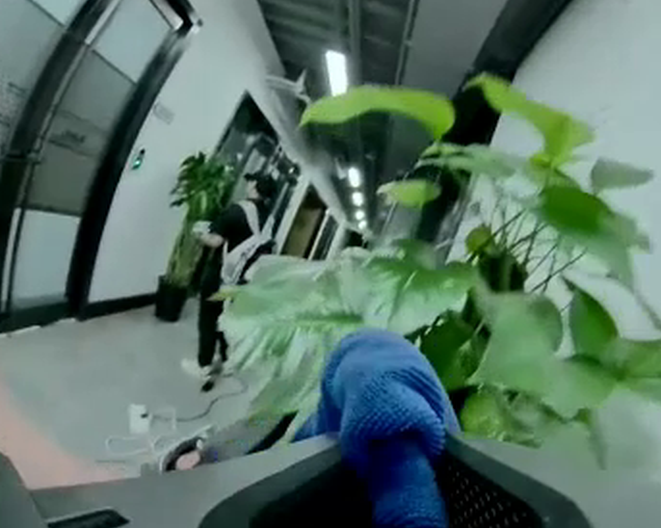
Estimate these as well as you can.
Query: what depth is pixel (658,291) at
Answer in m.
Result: 0.317 metres.
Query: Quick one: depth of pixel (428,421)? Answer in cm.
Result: 7.4 centimetres.
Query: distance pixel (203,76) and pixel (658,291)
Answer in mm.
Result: 3908 millimetres.
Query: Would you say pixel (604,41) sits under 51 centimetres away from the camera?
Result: No.
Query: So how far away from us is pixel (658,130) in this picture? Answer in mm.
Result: 384 millimetres.
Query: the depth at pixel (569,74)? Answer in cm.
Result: 89.3 centimetres.
